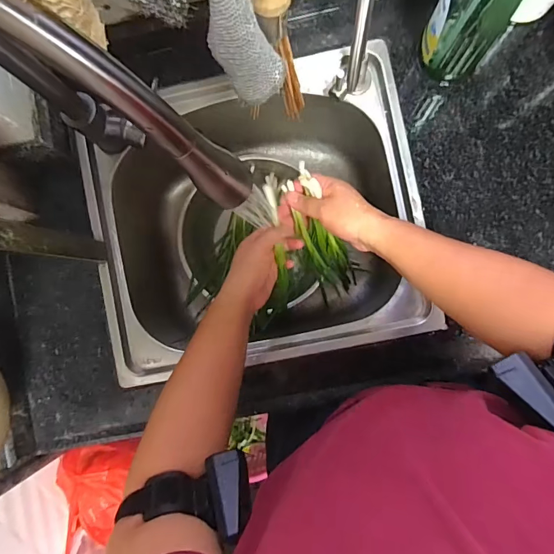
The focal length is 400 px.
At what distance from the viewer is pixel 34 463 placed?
0.55 m

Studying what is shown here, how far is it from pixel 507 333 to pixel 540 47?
440 millimetres

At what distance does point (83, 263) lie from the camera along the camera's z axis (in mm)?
566

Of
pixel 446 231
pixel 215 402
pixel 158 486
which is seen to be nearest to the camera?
pixel 158 486

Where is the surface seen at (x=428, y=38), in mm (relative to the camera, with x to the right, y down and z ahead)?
(190, -299, 501)

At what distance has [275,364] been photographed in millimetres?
545

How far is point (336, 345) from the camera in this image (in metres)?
0.56

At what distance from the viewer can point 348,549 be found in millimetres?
222

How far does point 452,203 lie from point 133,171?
1.673 ft

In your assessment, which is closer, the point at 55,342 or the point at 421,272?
the point at 421,272

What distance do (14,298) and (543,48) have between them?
808mm

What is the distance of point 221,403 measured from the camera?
395 millimetres

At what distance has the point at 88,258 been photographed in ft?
1.85

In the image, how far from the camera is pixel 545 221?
53.0cm

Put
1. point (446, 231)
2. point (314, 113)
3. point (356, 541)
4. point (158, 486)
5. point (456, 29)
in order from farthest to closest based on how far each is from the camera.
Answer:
point (314, 113), point (446, 231), point (456, 29), point (158, 486), point (356, 541)

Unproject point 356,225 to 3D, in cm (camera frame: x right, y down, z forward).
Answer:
(8.6, -5.6, 42.9)

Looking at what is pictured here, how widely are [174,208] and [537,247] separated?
1.901 feet

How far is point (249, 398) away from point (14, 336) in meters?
0.34

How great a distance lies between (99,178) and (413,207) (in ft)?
1.48

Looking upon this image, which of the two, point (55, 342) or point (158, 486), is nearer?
point (158, 486)

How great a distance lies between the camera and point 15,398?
21.58 inches

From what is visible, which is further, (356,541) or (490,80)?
(490,80)

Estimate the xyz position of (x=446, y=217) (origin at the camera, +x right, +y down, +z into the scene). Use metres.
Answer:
(0.228, -0.080, 0.538)
